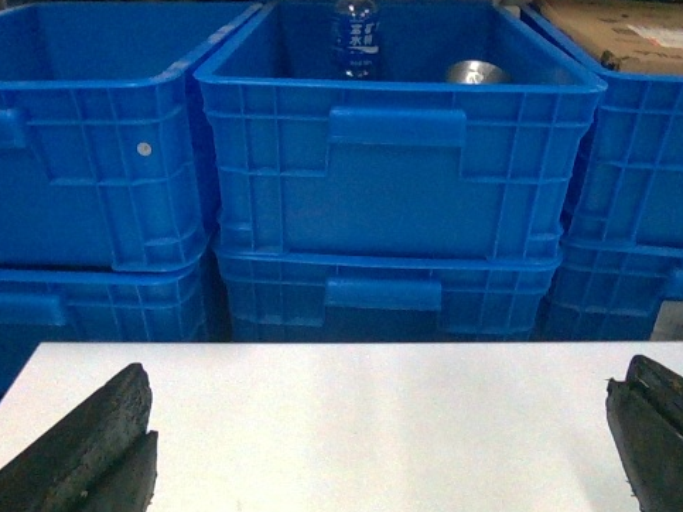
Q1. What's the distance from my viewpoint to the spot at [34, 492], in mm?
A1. Roughly 69 mm.

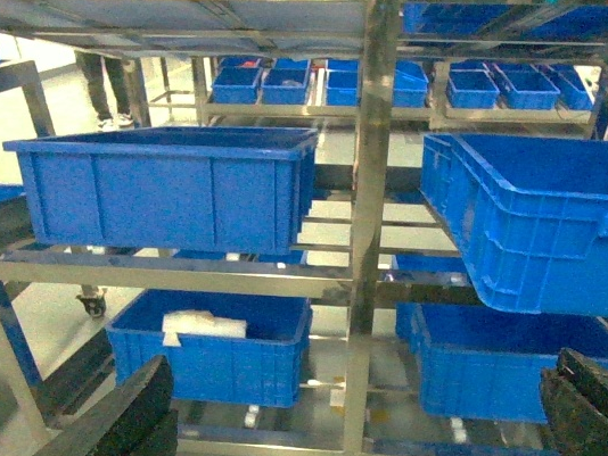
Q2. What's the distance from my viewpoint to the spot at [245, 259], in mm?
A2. Roughly 778 mm.

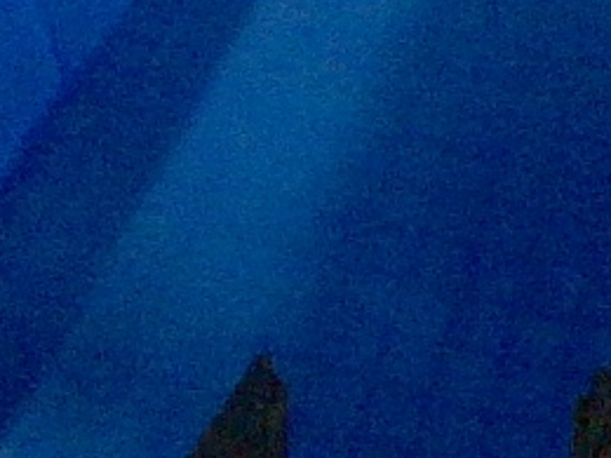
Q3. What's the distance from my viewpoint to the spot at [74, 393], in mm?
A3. Roughly 328 mm.

